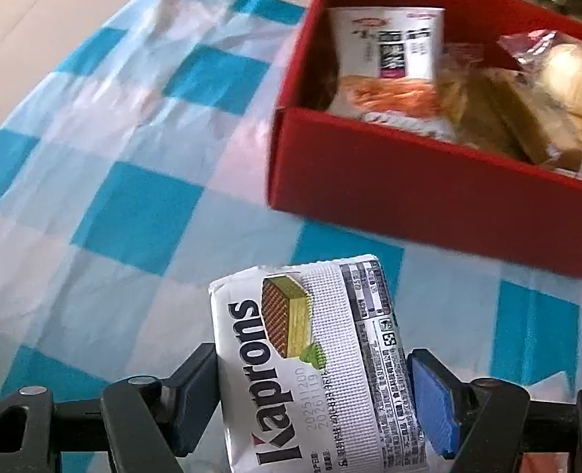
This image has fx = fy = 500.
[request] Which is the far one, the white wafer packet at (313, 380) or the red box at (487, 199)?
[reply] The red box
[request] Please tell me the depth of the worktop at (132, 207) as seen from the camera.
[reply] Approx. 252 millimetres
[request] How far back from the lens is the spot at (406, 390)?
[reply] Approx. 134 millimetres
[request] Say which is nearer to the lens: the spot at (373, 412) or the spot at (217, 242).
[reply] The spot at (373, 412)
